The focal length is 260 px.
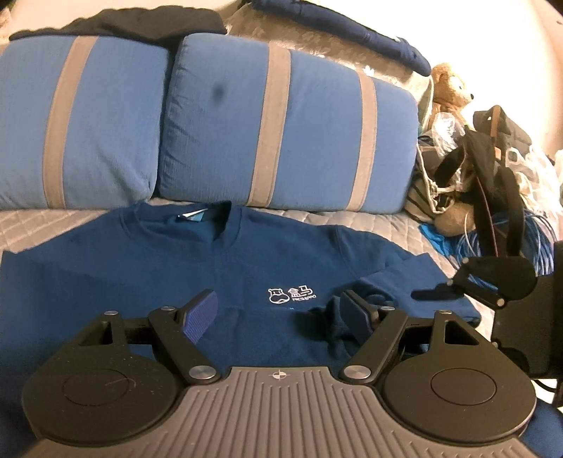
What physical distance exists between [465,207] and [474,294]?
0.484 meters

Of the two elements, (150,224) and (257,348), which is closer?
(257,348)

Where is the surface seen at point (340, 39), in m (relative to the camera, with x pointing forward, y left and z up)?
(0.506, -0.151, 0.487)

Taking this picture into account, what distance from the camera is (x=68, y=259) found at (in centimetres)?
25.6

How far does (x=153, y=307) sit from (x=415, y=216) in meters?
0.637

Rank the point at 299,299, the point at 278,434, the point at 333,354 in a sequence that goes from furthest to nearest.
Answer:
the point at 299,299 > the point at 333,354 > the point at 278,434

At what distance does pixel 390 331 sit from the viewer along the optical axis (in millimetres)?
79

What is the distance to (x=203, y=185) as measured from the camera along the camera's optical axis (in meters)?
0.445

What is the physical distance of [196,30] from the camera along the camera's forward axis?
0.359 metres

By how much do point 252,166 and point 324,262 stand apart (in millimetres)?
209

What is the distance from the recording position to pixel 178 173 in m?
0.425

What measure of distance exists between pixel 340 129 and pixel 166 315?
1.636 feet

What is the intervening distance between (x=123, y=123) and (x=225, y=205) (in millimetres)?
227

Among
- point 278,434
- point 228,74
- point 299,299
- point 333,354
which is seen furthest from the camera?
point 228,74

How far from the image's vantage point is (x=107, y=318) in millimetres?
81

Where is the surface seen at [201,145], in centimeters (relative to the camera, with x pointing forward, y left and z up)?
(41.4, 13.4, 15.3)

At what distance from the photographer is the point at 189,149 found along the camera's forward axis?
411 mm

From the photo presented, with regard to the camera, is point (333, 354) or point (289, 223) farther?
point (289, 223)

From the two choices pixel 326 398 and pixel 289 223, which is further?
pixel 289 223

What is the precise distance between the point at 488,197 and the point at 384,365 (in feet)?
2.315

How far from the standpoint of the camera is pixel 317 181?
0.514 metres

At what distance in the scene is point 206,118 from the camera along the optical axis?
0.400 metres

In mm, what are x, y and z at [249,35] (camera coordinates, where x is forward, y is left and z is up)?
(463, 69, 453)
